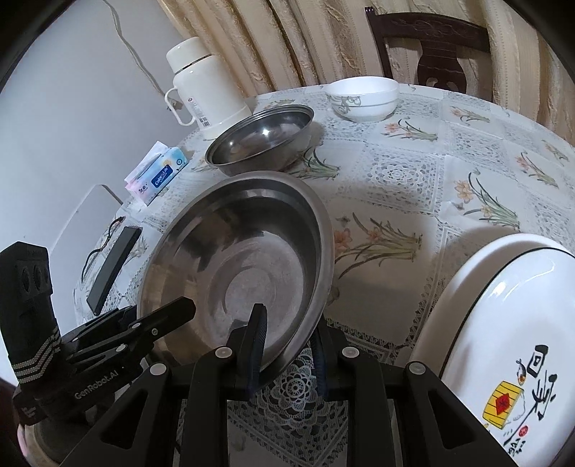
**Question:** Looking at this photo, what's the depth of point (x=277, y=365)?
**Answer:** roughly 9.4 centimetres

**Question:** By what amount is point (x=243, y=89) deeper than point (x=137, y=170)?
**Answer:** roughly 43.6 centimetres

**Question:** Less than 10 centimetres from the camera: is that where point (x=191, y=323) is? Yes or no?
**Answer:** no

